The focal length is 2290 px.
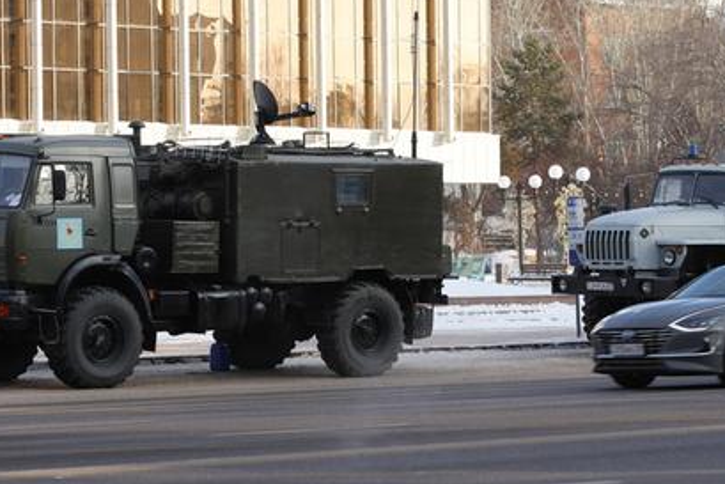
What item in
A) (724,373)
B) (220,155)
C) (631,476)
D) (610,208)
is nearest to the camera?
(631,476)

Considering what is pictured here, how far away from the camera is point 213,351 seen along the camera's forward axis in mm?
31009

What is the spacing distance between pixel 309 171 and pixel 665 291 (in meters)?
6.39

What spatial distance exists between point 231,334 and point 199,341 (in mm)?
7839

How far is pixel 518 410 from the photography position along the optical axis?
21722 millimetres

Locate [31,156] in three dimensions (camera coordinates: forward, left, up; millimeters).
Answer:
(26827, 3863, 992)

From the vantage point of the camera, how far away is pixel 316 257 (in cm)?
2917

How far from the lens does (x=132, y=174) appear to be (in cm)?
2778

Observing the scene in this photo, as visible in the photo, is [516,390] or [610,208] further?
[610,208]

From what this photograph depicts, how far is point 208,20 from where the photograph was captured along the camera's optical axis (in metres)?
78.2

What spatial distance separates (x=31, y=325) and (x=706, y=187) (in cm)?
1192

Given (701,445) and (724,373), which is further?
(724,373)

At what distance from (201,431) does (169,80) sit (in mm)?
58521

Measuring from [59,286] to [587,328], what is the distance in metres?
10.3

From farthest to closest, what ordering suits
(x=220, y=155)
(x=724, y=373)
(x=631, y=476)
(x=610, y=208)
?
(x=610, y=208) → (x=220, y=155) → (x=724, y=373) → (x=631, y=476)

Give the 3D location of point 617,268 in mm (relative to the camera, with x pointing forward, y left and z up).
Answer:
(33398, -3734, -389)

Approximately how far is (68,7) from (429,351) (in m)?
42.7

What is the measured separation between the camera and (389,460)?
53.6 feet

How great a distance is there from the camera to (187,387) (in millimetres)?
27462

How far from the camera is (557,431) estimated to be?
18.9m

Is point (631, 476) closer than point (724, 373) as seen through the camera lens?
Yes

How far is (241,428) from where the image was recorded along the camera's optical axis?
784 inches

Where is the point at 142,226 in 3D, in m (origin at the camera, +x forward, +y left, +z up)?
(28.37, 2.71, 0.20)
